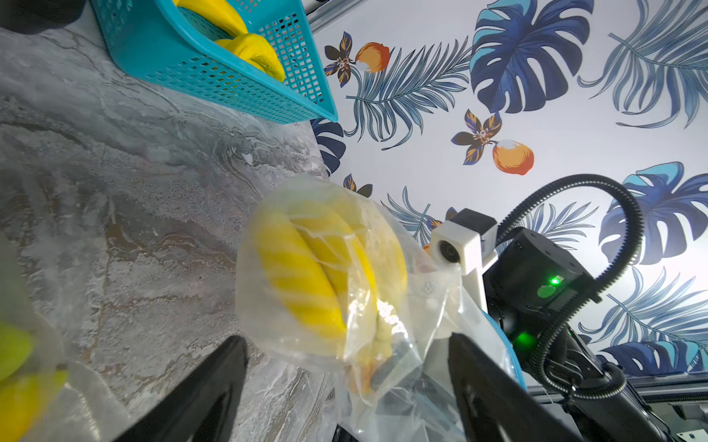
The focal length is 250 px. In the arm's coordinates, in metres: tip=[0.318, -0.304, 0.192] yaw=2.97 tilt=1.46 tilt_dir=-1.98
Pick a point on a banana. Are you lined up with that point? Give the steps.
Banana: pixel (217, 19)
Spot straight below the gripper: (78, 402)
Offset right in the picture ≈ -0.128 m, after correcting for the viewing angle (in raw pixels, the point is right of the landing spot)
Offset up in the picture ≈ 0.387 m
Picture right, in the arm's axes = (cos(yaw), sin(yaw)) = (cos(2.97), sin(2.97)) = (-0.985, 0.171)
Picture up, in the arm's axes = (-sin(yaw), cos(yaw)) = (-0.171, -0.985)
Move = offset right · picture right + offset up · picture up = -0.128 · (-0.985, 0.171) + 0.387 · (-0.171, -0.985) = (0.060, -0.403) m
Target = tip + move = (0.318, -0.304) + (0.060, -0.403) = (0.378, -0.707) m
Distance to move = √(0.060² + (-0.403)²) = 0.407 m
Lined up (within 0.02 m)? 0.407 ≥ 0.02, so no
